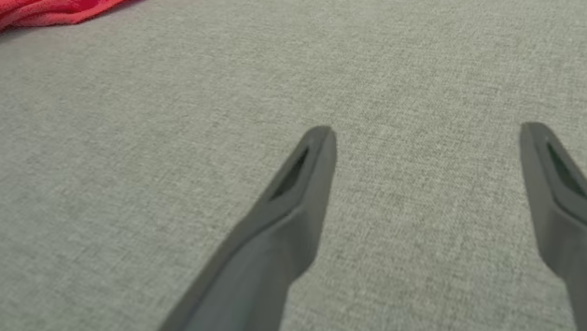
(1) how much farther is the spot at (x=481, y=148) compared to the spot at (x=522, y=208)
(Unit: inches) Answer in a sentence.
Solution: The difference in camera distance, the spot at (x=481, y=148) minus the spot at (x=522, y=208), is 0.9 inches.
(2) Which is nearer to us in this shot, the spot at (x=382, y=131) or the spot at (x=305, y=189)? Answer in a sentence.
Solution: Between the spot at (x=382, y=131) and the spot at (x=305, y=189), the lens is nearest to the spot at (x=305, y=189).
(3) What's the distance to the spot at (x=548, y=75) from the camera position? (Unit: inches) Answer in a sentence.
Solution: Relative to the camera, the spot at (x=548, y=75) sits at a depth of 7.0 inches.
(4) Could you estimate how far the spot at (x=62, y=303) is from the camera? (Unit: inches) Answer in a sentence.
Solution: Looking through the camera, the spot at (x=62, y=303) is about 6.7 inches away.
(5) How far is the spot at (x=382, y=131) from the spot at (x=475, y=183)? (Unit: inches) Answer in a sentence.
Solution: The 3D distance between the spot at (x=382, y=131) and the spot at (x=475, y=183) comes to 1.8 inches.
(6) How far away from the viewer does the spot at (x=475, y=183) sit? (Unit: inches) Answer in a sentence.
Solution: The z-distance from the camera to the spot at (x=475, y=183) is 5.9 inches.
